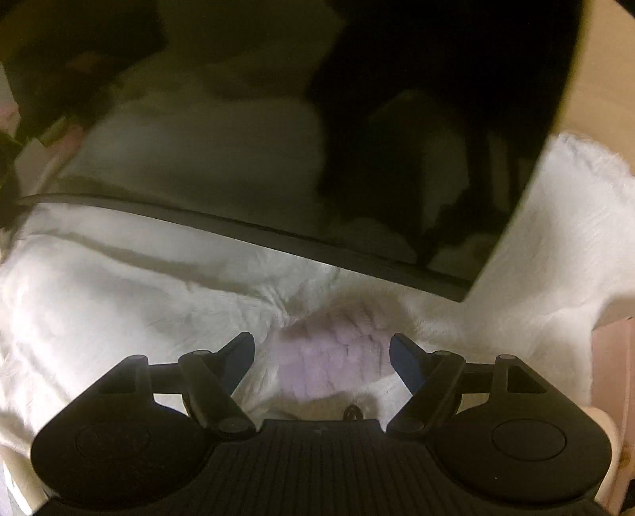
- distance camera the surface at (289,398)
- 18.5 cm
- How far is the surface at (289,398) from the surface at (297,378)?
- 1.5 cm
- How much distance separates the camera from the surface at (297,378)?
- 18.9 cm
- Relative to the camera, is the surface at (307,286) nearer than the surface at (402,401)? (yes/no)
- No
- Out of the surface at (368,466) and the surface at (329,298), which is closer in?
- The surface at (368,466)
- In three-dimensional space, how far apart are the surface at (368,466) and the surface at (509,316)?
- 19.3 cm
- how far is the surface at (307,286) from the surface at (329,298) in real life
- 1.9 cm
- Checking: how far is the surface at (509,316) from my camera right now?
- 18.8 cm
